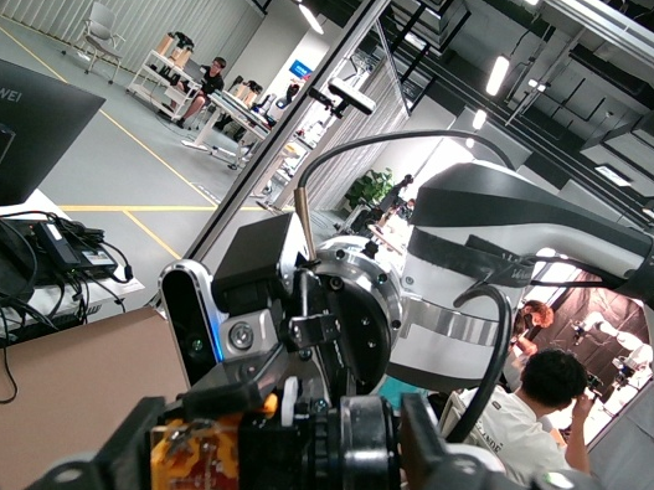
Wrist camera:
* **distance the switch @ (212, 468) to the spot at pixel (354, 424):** 3.9 cm
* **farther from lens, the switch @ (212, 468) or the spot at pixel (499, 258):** The spot at pixel (499, 258)
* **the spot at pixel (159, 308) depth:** 126.1 cm
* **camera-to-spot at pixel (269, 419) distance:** 13.3 cm
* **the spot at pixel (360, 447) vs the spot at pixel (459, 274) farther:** The spot at pixel (459, 274)
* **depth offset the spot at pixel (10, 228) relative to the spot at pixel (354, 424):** 88.5 cm
